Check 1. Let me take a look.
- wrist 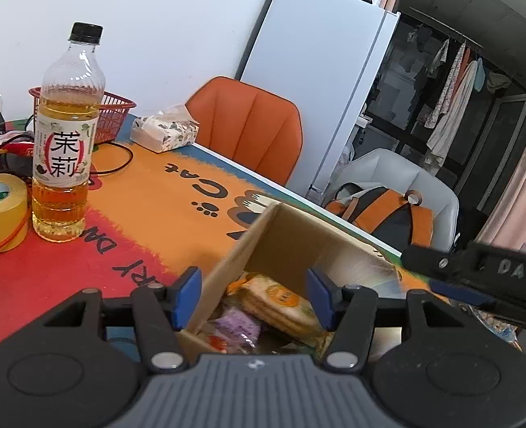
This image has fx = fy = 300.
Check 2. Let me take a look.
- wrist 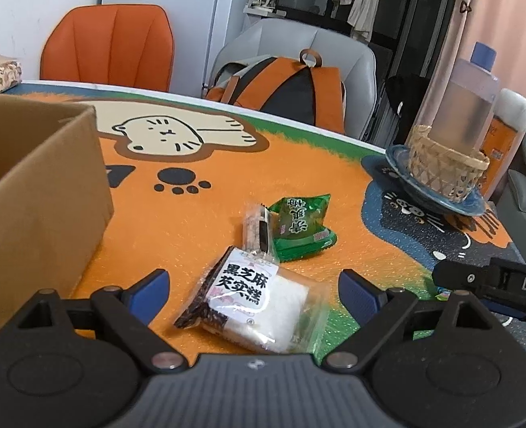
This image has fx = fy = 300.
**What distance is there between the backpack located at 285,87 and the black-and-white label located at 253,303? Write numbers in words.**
sixty-four centimetres

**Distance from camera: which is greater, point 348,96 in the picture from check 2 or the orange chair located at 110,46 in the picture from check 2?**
the orange chair located at 110,46 in the picture from check 2

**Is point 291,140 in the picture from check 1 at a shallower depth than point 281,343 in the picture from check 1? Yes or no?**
no

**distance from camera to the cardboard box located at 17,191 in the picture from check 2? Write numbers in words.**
nine centimetres

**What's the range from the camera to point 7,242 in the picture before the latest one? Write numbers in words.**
twenty centimetres

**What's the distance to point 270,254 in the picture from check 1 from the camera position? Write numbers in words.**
thirty-four centimetres

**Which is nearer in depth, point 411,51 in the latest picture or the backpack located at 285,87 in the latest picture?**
the backpack located at 285,87 in the latest picture

